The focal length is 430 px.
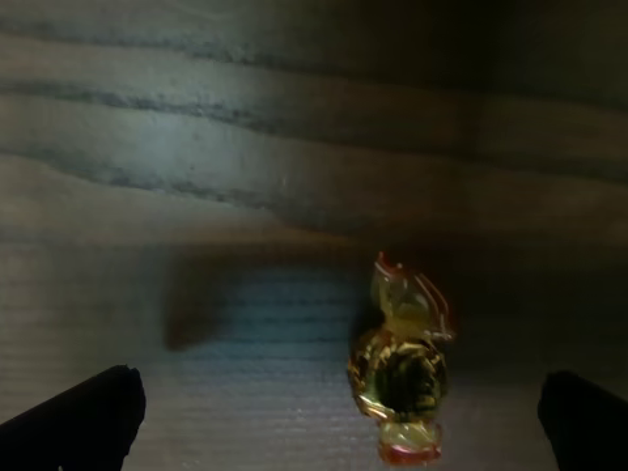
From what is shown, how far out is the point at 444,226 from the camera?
0.313ft

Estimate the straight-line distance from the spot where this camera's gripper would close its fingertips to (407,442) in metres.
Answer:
0.025

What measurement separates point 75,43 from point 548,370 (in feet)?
0.433

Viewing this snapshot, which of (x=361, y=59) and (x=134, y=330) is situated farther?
(x=134, y=330)

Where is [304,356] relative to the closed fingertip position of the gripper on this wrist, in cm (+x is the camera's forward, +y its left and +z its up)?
(1.0, 1.0, 0.1)

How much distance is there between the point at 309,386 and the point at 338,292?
28 mm

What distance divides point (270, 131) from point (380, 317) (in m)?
0.050

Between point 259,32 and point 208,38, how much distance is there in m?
0.010

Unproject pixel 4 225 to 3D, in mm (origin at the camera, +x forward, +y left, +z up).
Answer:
(103, 71, 2)

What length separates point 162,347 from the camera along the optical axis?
0.361 feet

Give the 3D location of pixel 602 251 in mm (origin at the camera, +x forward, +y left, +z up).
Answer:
(95, -67, -4)

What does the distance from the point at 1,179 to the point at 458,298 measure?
0.353 ft

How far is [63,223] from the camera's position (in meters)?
0.102

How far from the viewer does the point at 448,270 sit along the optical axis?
0.099 m

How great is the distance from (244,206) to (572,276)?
0.079m

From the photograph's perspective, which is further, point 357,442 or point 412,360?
point 357,442

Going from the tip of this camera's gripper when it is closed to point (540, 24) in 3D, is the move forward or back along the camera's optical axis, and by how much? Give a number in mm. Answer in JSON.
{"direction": "back", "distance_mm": 17}

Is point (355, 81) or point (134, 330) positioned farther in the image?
point (134, 330)

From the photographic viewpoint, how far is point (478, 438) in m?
0.113

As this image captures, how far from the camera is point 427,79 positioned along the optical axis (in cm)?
8.6

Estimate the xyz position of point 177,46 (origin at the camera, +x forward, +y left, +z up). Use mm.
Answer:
(89, 27, 38)

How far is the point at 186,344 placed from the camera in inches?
4.31

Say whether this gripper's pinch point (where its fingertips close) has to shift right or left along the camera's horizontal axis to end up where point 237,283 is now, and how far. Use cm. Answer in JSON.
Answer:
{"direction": "left", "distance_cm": 2.6}

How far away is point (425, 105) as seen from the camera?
88mm

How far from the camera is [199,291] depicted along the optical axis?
0.105 m
